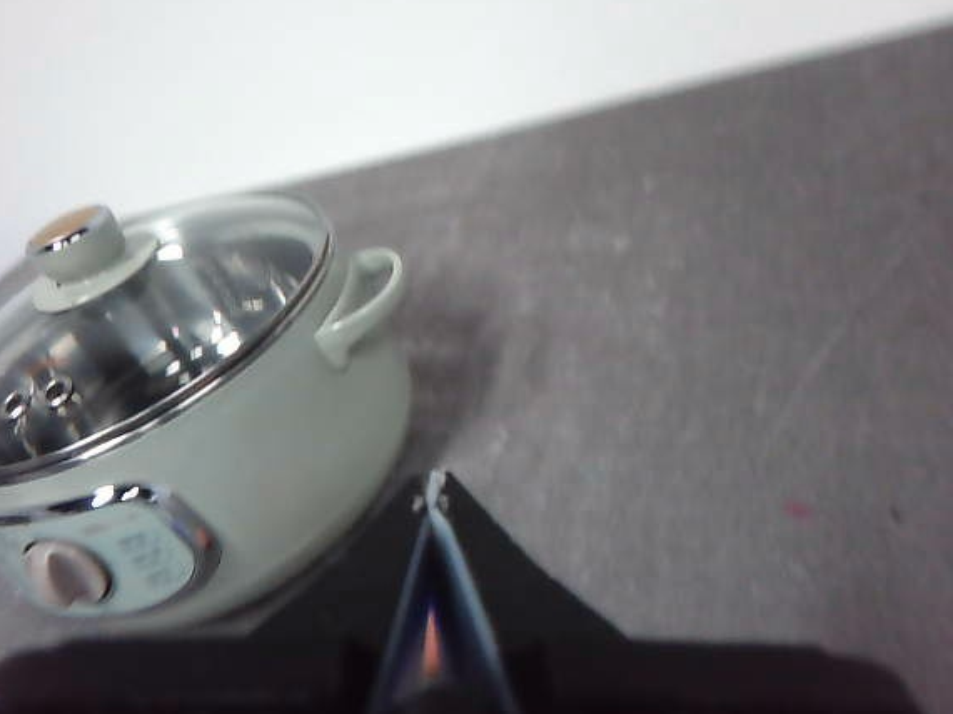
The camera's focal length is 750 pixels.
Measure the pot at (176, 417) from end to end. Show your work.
Actual size ≈ 23.7 cm
Endpoints: (40, 604), (312, 208)
Size in the image = sqrt((312 - 40)^2 + (604 - 208)^2) = 480 px
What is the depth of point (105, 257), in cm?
37.8
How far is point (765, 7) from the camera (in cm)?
68.4
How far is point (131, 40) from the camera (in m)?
0.84
